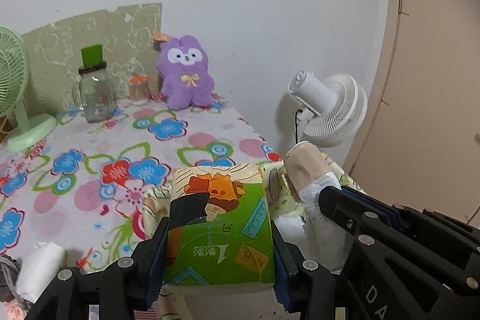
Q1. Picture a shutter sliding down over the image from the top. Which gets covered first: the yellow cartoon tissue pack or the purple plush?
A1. the purple plush

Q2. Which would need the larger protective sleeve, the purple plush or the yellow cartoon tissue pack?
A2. the purple plush

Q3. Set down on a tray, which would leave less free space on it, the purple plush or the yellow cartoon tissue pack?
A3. the purple plush

